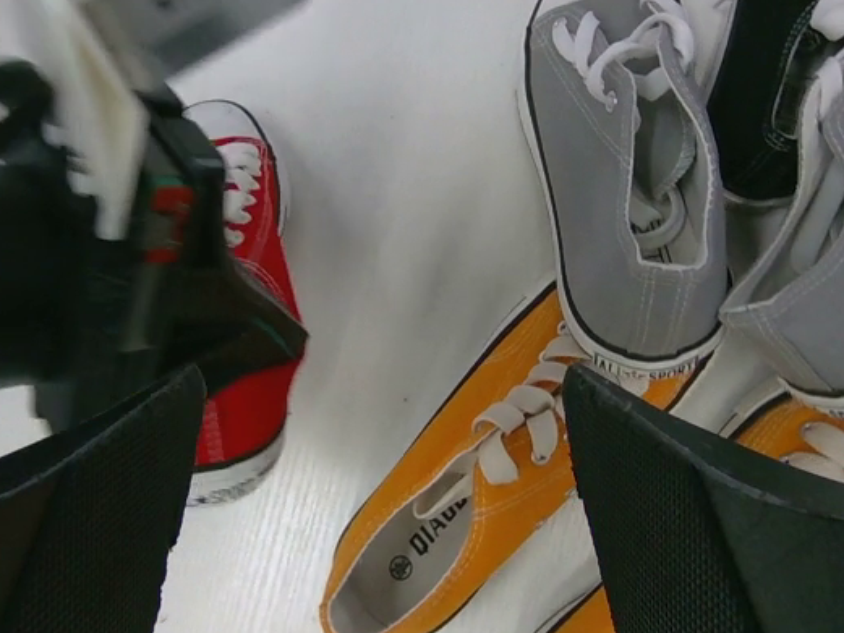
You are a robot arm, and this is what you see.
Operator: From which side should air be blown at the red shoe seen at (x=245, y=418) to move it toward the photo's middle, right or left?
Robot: Left.
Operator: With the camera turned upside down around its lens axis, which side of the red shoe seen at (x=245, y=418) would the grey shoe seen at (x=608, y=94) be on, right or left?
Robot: Left.
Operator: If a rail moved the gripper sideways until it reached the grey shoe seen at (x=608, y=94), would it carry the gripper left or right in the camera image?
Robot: Right.
